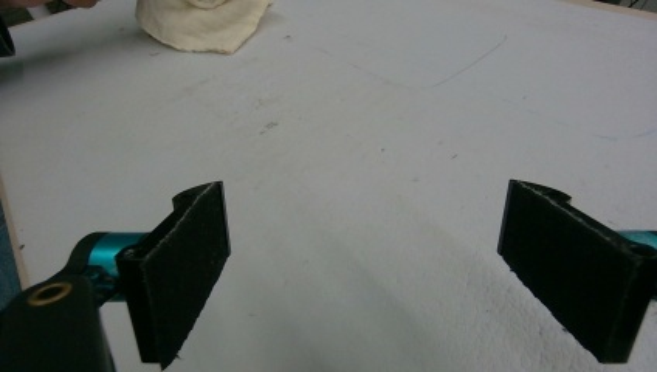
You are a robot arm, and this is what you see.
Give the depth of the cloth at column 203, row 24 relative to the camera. ~0.331 m.
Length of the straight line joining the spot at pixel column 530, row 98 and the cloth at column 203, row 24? ~0.300 m.
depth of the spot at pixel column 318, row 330 ~0.143 m.
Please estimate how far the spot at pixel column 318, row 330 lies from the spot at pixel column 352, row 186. ~0.084 m.
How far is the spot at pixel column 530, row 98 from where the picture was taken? ~0.243 m.
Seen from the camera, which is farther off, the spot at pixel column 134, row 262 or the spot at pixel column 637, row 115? The spot at pixel column 637, row 115.
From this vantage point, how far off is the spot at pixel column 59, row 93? ~0.301 m.
